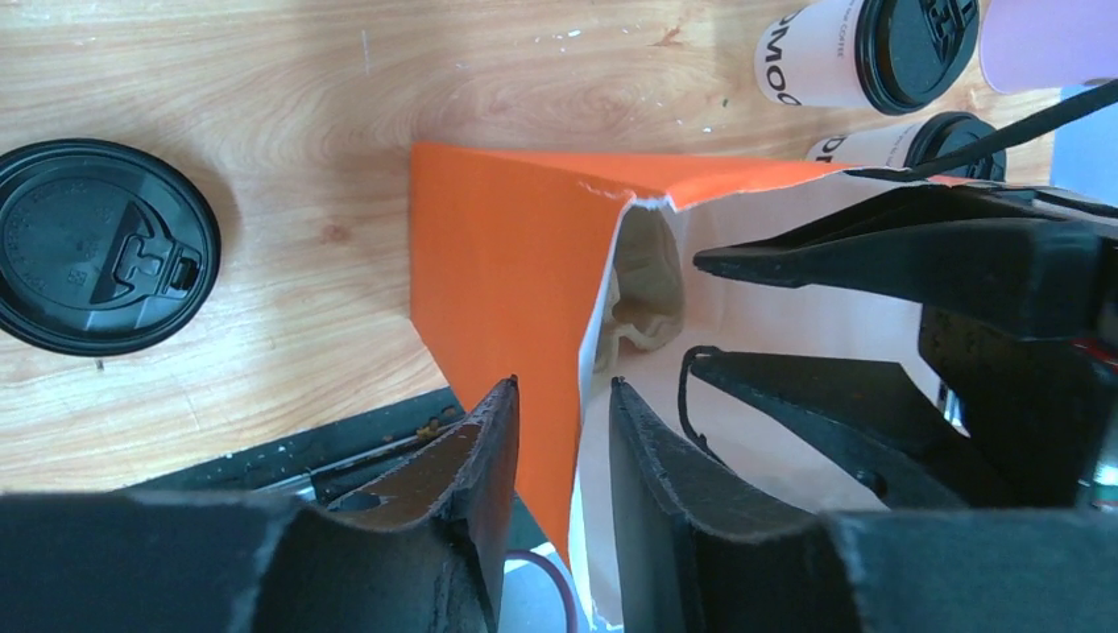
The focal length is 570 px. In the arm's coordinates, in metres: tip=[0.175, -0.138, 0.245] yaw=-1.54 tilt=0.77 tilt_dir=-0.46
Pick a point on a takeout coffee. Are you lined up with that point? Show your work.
Takeout coffee: at (856, 53)
Spot straight below the gripper: (553, 380)
Error right in the image ≈ 0.254 m
Error up in the image ≈ 0.134 m
Image right, in the arm's axes = (cos(yaw), sin(yaw)) = (cos(-1.54), sin(-1.54)) = (0.031, -1.000)
Image up, in the arm's axes = (-sin(yaw), cos(yaw)) = (1.000, 0.031)
Move = error right · image right + error up · image up = 0.254 · (0.031, -1.000) + 0.134 · (1.000, 0.031) = (0.142, -0.250) m
New position = tip + move = (0.175, -0.138) + (0.142, -0.250) = (0.317, -0.388) m
Distance to move = √(0.142² + (-0.250)²) = 0.288 m
Lined up (within 0.02 m)? 0.288 ≥ 0.02, so no
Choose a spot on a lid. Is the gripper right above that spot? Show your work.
Lid: at (110, 240)
Spot straight below the gripper: (553, 380)
Error right in the image ≈ -0.138 m
Error up in the image ≈ 0.025 m
Image right, in the arm's axes = (cos(yaw), sin(yaw)) = (cos(-1.54), sin(-1.54)) = (0.031, -1.000)
Image up, in the arm's axes = (-sin(yaw), cos(yaw)) = (1.000, 0.031)
Move = error right · image right + error up · image up = -0.138 · (0.031, -1.000) + 0.025 · (1.000, 0.031) = (0.021, 0.139) m
New position = tip + move = (0.175, -0.138) + (0.021, 0.139) = (0.196, 0.001) m
Distance to move = √(0.021² + 0.139²) = 0.141 m
Lined up (within 0.02 m)? 0.141 ≥ 0.02, so no
